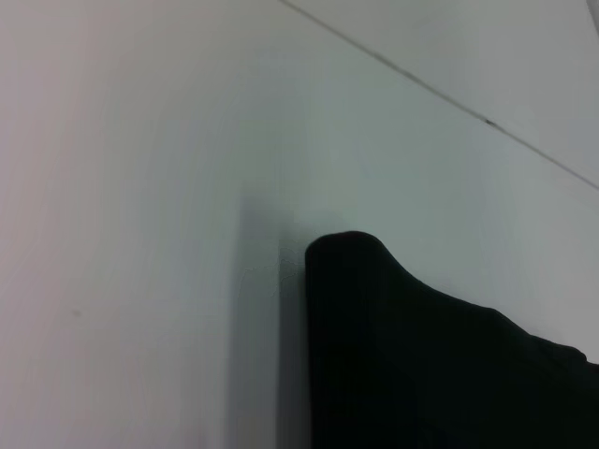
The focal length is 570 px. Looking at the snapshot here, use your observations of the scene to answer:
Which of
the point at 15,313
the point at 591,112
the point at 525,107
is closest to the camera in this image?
the point at 15,313

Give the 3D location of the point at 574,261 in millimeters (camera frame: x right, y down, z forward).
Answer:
(234, 28, 479)

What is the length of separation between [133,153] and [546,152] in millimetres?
425

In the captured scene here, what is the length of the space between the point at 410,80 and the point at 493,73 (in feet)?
0.49

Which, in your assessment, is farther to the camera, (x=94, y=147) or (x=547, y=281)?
(x=547, y=281)

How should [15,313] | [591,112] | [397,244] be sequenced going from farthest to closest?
[591,112] → [397,244] → [15,313]

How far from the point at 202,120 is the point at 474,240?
0.686 ft

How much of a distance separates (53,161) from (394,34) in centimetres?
27.5

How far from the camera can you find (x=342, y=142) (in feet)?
1.00

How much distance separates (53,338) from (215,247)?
71 mm

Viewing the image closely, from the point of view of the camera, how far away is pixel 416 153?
356 mm

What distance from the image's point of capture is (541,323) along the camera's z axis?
0.40 m

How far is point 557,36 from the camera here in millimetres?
677

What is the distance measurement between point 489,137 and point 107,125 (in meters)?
0.33

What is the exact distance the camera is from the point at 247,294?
22.3 centimetres

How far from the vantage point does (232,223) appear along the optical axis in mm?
231

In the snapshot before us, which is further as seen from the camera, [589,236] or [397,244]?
[589,236]

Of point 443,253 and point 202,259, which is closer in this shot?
point 202,259

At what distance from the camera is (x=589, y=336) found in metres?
0.45

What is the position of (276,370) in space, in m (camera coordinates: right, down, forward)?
(-0.006, 0.055, 0.221)

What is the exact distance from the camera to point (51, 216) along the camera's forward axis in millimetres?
180

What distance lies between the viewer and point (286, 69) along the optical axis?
0.29 m

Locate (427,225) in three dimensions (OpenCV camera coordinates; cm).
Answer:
(7.9, -0.1, 33.7)
